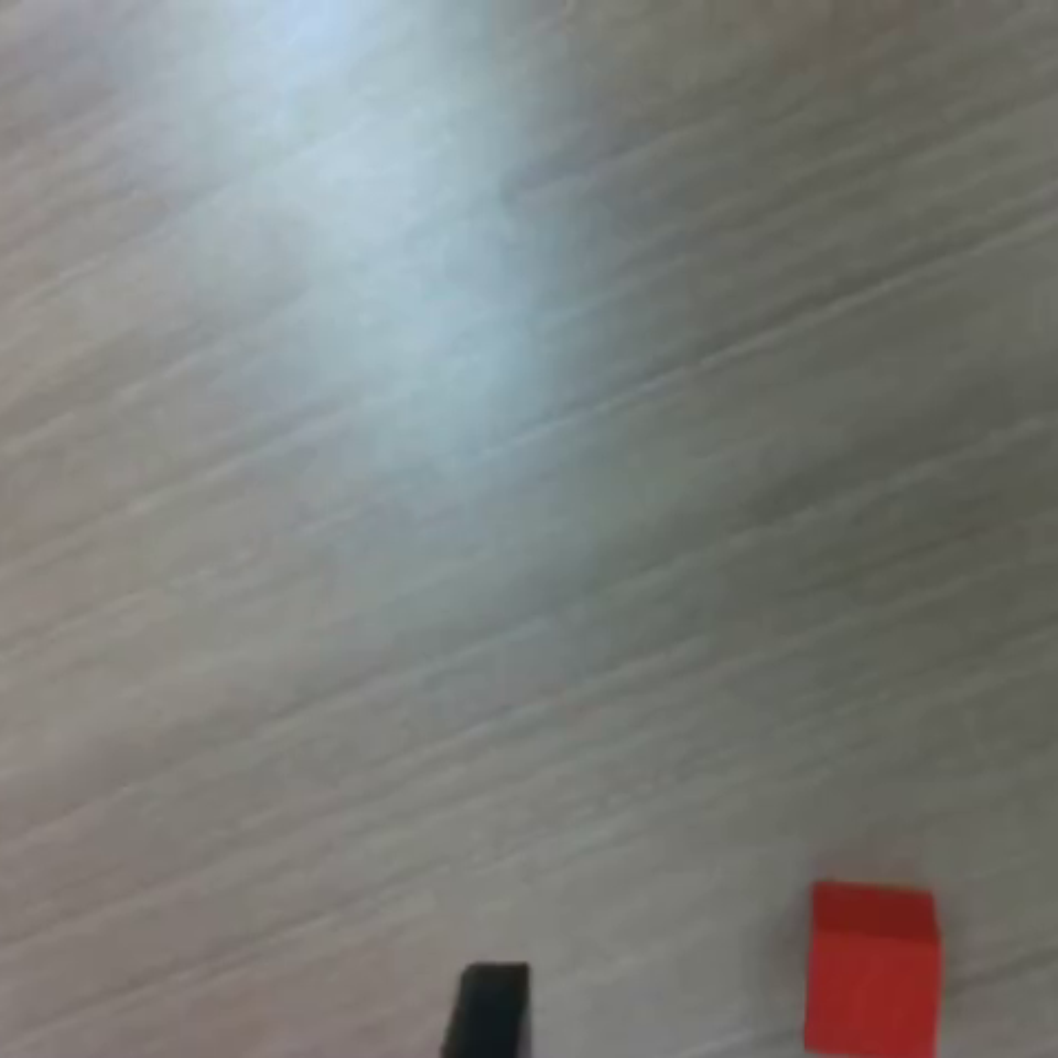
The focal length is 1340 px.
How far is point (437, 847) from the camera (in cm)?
30.3
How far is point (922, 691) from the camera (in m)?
0.28
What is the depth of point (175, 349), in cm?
29.4
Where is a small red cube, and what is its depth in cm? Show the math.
Position in the image: (873, 953)
Endpoints: (809, 967), (941, 975)
Size in the image = sqrt((941 - 809)**2 + (975 - 967)**2) = 132 px
True size ~ 2.5 cm
Distance from the camera = focal length * true size / size in the image = 1340 * 2.5 / 132 = 25.4 cm
